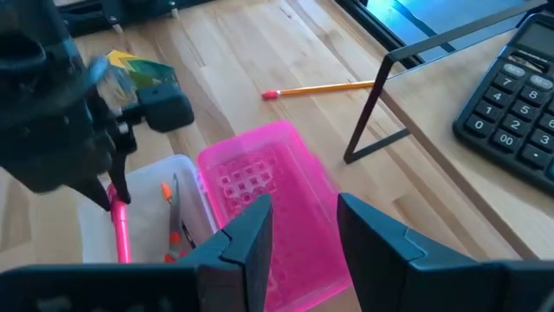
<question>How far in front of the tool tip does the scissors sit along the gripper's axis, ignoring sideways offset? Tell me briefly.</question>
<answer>Roughly 17.3 cm ahead of the tips.</answer>
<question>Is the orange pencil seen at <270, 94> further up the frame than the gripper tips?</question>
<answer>Yes.</answer>
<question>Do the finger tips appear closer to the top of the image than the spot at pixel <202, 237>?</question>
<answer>Yes.</answer>
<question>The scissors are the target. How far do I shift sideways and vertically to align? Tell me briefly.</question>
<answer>12.8 cm left and 13.9 cm down, then it's aligned.</answer>
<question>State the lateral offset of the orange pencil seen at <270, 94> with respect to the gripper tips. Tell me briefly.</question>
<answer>Estimate: 3.0 cm left.</answer>
